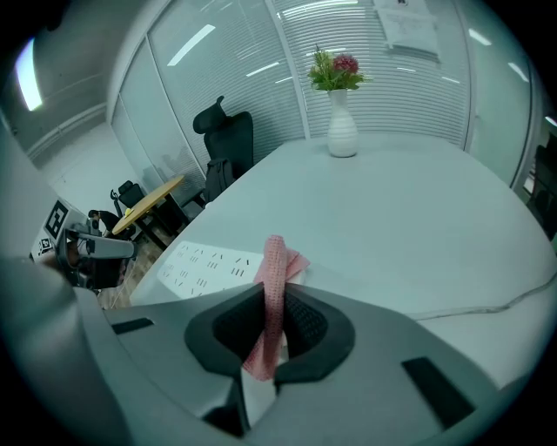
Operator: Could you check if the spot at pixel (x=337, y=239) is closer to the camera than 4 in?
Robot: No.
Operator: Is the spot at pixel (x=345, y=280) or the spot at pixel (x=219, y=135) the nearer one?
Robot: spot at pixel (x=345, y=280)
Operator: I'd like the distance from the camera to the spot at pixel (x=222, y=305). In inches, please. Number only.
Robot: 2.6
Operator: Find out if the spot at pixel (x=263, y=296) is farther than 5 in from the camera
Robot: No.
